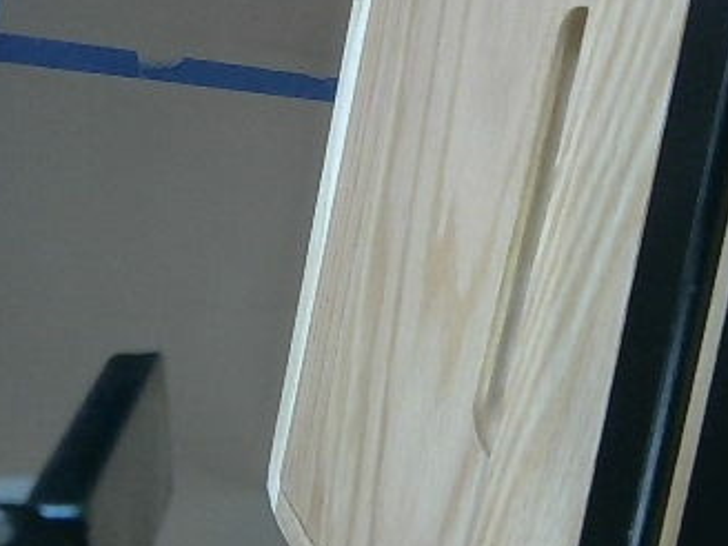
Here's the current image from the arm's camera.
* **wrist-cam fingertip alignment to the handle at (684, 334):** Right 34mm, up 4mm
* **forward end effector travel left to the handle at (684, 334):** 10mm
